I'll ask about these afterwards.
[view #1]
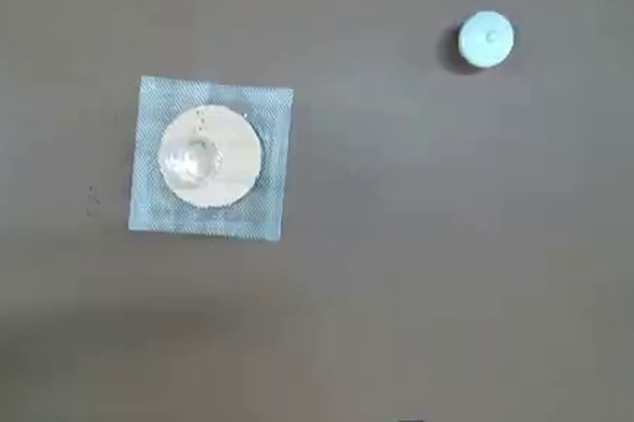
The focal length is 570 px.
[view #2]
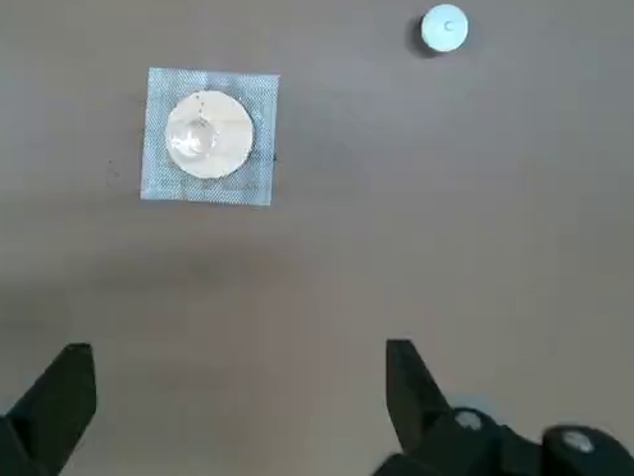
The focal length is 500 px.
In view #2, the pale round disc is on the left.
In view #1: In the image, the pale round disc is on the left.
